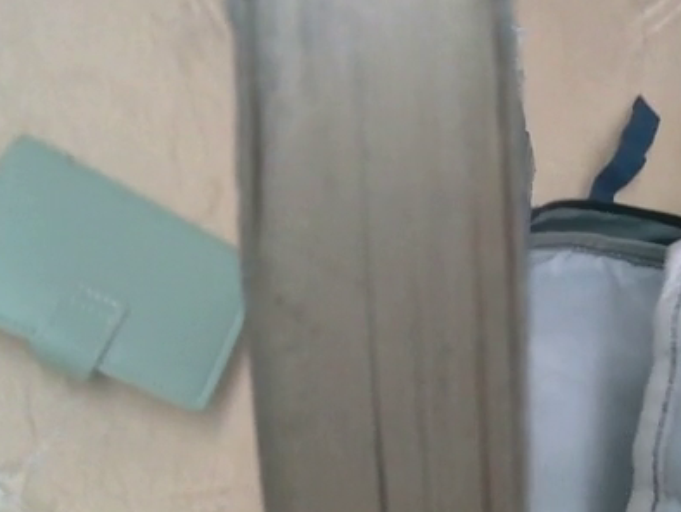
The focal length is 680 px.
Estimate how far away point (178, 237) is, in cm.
27.8
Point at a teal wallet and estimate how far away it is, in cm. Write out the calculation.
Pixel: (120, 291)
Edges: (50, 364), (141, 197)
Size in pixels = sqrt((141 - 50)^2 + (364 - 197)^2) = 190 px
Physical size ≈ 7.5 cm
Depth = focal length * physical size / size in pixels = 680 * 7.5 / 190 = 26.8 cm
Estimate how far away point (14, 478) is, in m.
0.245
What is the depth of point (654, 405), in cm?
23.9
